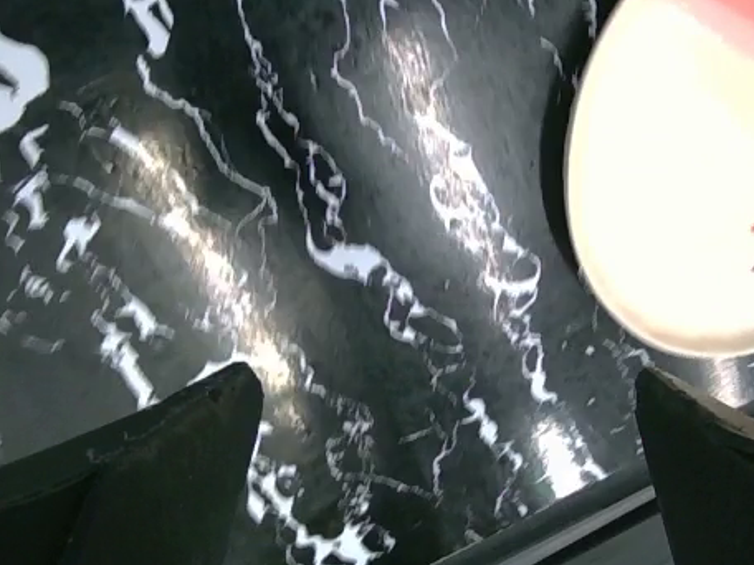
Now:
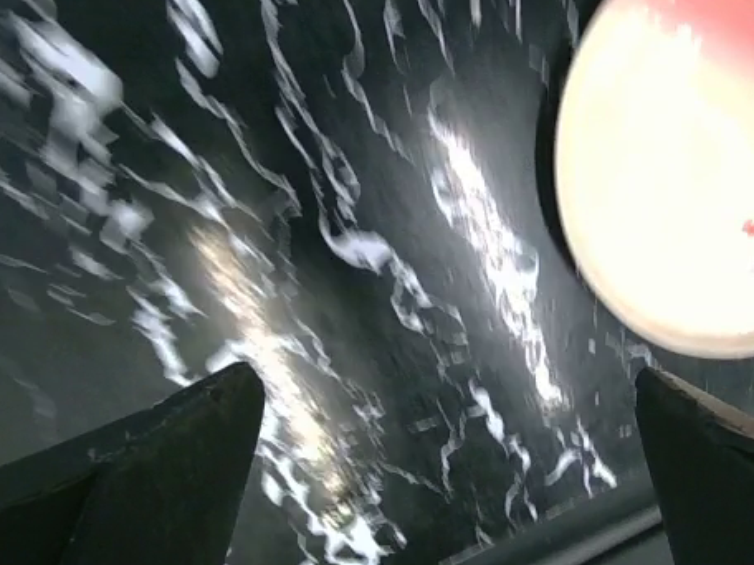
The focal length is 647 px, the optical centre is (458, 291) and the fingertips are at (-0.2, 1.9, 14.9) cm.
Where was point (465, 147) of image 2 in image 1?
[466, 143]
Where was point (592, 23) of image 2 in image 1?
[617, 0]
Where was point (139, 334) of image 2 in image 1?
[96, 357]
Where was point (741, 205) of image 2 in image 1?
[751, 205]
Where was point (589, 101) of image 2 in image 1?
[607, 95]
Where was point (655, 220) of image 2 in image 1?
[665, 221]
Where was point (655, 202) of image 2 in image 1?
[666, 202]
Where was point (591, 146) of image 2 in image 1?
[605, 142]
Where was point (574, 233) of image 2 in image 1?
[580, 236]
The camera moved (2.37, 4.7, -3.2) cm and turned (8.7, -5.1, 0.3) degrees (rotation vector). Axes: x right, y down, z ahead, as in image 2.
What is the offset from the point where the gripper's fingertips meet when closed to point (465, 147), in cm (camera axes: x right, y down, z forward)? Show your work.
Match in image 1: (466, 143)
Lens distortion: small
Corrected for the turn = (466, 143) rotated by (-8.7, 5.1, -0.3) degrees = (523, 243)
Disparity in y = 243 − 147 = 96 px
Pixels from centre = 243 − 291 = -48 px
Depth = (focal length × move down − pixels from centre × move ahead) / disparity = (647 × 4.7 − (-48) × (-3.2)) / 96 = (3040.9 − 153.6) / 96 = 2887.3 / 96 = 30.1 cm
Right of the camera = (x − centre x) × depth / focal length = (465 − 458) × 30.1 / 647 = 0.3 cm
Down from the camera = (y − centre y) × depth / focal length = (147 − 291) × 30.1 / 647 = -6.7 cm
From the fingertips = (right, down, depth) − fingertips = (0.3, -6.7, 30.1) − (-0.2, 1.9, 14.9) = (0.5, -8.6, 15.2) cm
Is that point where the fingertips would close? no
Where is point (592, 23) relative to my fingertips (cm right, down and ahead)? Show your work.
Match in image 1: (617, 0)
Lens distortion: small
Corrected for the turn = (617, 0) rotated by (-8.7, 5.1, -0.3) degrees = (668, 105)
Disparity in y = 105 − 23 = 82 px
Pixels from centre = 105 − 291 = -186 px
Depth = (focal length × move down − pixels from centre × move ahead) / disparity = (647 × 4.7 − (-186) × (-3.2)) / 82 = (3040.9 − 595.2) / 82 = 2445.7 / 82 = 29.8 cm
Right of the camera ≈ 6.2 cm
Down from the camera ≈ -12.5 cm
From the fingertips = (right, down, depth) − fingertips = (6.2, -12.5, 29.8) − (-0.2, 1.9, 14.9) = (6.4, -14.4, 14.9) cm
Is that point where the fingertips would close? no
